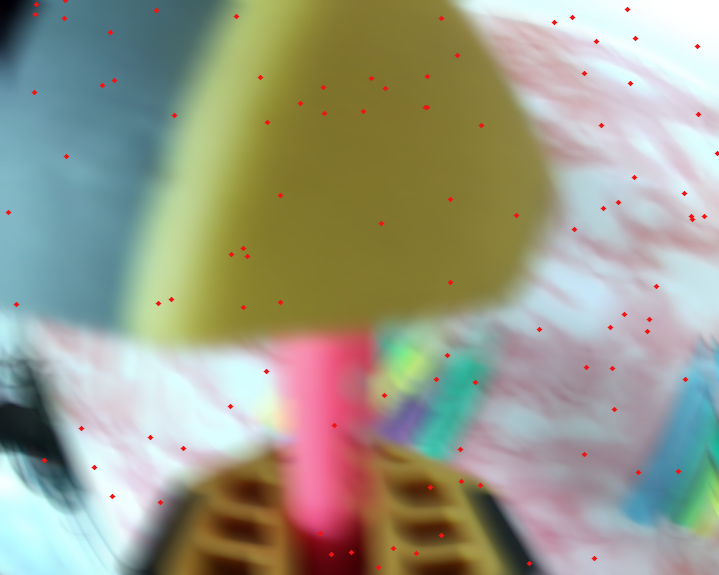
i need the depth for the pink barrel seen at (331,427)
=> 4.9 cm
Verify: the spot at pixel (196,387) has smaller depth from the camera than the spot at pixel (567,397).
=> no
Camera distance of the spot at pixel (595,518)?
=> 12.7 cm
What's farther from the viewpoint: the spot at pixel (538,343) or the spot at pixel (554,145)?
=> the spot at pixel (554,145)
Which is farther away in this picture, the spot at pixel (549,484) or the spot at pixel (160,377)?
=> the spot at pixel (160,377)
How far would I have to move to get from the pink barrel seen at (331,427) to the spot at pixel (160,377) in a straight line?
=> 28.0 cm
